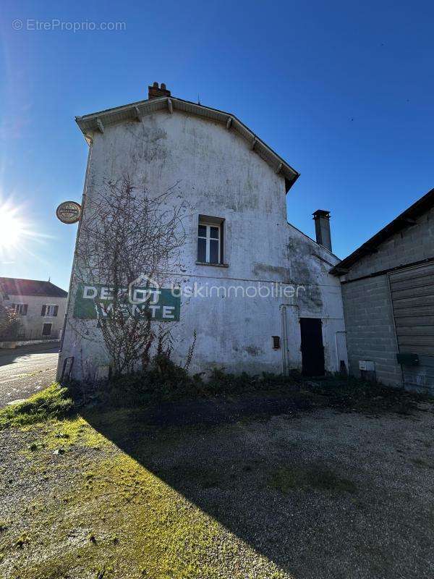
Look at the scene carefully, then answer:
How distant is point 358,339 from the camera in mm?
8227

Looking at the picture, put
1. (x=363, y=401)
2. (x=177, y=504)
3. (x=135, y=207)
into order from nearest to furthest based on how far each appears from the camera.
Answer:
(x=177, y=504)
(x=363, y=401)
(x=135, y=207)

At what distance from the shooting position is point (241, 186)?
8.55 meters

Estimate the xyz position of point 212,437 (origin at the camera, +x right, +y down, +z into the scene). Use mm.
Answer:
(-76, 2386, 3795)

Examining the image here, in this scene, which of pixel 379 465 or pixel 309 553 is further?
pixel 379 465

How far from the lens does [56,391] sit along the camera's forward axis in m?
5.37

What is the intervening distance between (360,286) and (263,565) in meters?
8.34

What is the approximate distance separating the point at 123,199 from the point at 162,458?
6.84m

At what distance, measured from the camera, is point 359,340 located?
8172 mm

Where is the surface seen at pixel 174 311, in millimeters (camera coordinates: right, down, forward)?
(-1254, 654, 6969)

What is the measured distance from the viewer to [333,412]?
16.6ft

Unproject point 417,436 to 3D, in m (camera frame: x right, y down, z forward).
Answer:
(3.37, 2.47, 3.97)

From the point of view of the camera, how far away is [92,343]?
632 cm

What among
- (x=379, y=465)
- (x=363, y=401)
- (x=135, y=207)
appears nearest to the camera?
(x=379, y=465)

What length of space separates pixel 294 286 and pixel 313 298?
0.91 metres

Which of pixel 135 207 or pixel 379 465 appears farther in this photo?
pixel 135 207

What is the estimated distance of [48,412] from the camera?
14.8 feet

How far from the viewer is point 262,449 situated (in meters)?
3.41

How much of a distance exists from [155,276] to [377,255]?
7.20 meters

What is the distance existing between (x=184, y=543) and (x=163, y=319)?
5.24m

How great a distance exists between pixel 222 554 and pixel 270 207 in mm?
8819

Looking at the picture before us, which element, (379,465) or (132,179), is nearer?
(379,465)

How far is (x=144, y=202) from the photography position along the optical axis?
24.2 ft
